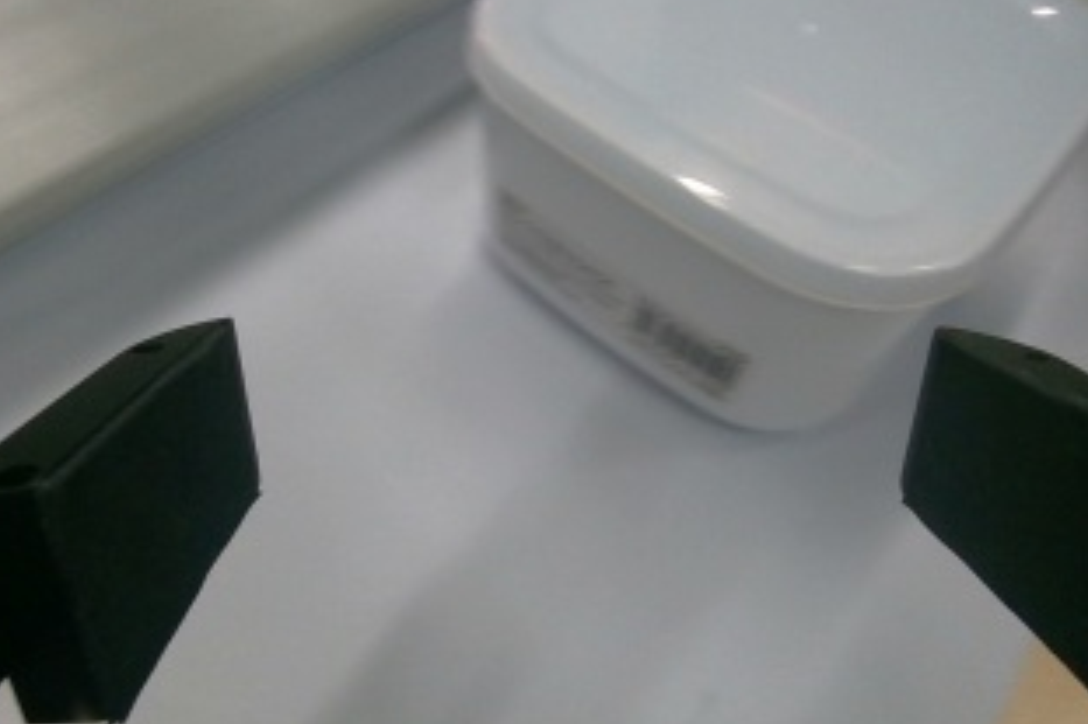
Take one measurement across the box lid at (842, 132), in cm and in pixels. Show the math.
Physical size ≈ 10.4 cm
Edges: (540, 132), (1079, 132)
Apparent size = 1079 - 540 = 539 px
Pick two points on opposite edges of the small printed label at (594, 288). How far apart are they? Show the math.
Physical size ≈ 6.7 cm
Edges: (501, 226), (737, 384)
Apparent size = √((737 - 501)² + (384 - 226)²) = 284 px
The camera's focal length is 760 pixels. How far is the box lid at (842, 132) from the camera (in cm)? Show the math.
Depth = focal length × physical size / apparent size = 760 × 10.4 / 539 = 14.7 cm
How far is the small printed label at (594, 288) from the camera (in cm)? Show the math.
Depth = focal length × physical size / apparent size = 760 × 6.7 / 284 = 17.9 cm
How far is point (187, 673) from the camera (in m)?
0.140
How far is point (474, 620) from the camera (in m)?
0.150
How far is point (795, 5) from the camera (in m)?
0.167
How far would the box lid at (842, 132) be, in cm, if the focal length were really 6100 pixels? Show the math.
Depth = focal length × physical size / apparent size = 6100 × 10.4 / 539 = 117.7 cm
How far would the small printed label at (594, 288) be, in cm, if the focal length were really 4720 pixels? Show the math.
Depth = focal length × physical size / apparent size = 4720 × 6.7 / 284 = 111.4 cm
